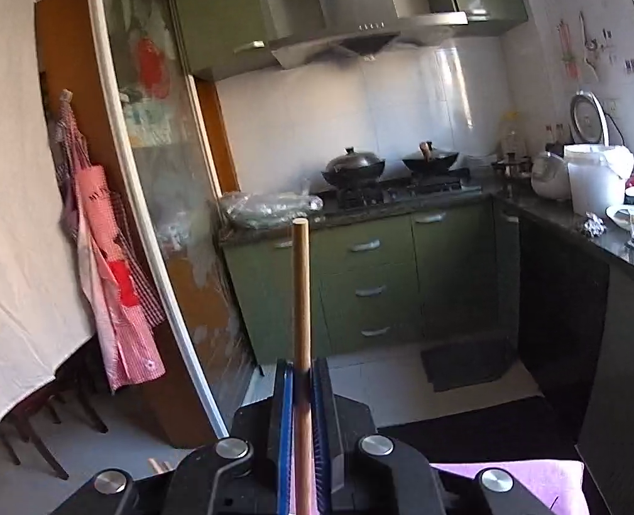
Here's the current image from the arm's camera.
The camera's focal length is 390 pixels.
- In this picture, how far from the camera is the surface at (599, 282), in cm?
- The surface at (599, 282) sits about 84.8 cm away.
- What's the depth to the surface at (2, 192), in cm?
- I'd say 86.3 cm.
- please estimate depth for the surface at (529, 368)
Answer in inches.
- I'd estimate 57.4 in.
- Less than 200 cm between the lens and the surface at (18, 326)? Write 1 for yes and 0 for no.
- 1
